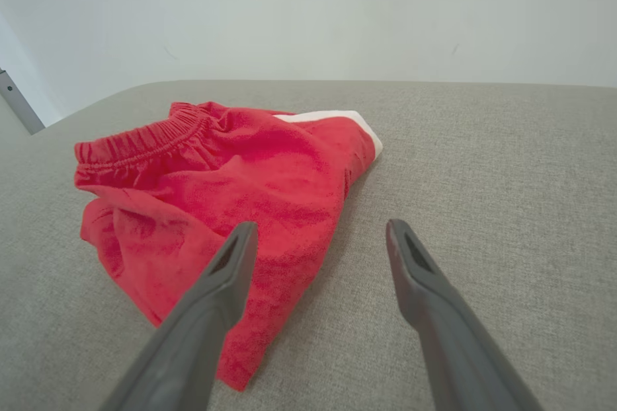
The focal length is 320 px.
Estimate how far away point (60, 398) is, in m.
0.16
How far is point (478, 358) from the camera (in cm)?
6.5
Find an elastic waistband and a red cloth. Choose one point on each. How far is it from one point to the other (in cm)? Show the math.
Elastic waistband: at (114, 151), depth ~ 18.0 cm
Red cloth: at (146, 217), depth ~ 17.3 cm
Gap across the image ~ 4.4 cm
Depth gap = 18.0 - 17.3 = 0.7 cm
Total distance = sqrt(gap across the image**2 + depth gap**2) = sqrt(4.4**2 + 0.7**2) = 4.5 cm
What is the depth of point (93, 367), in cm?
16.6
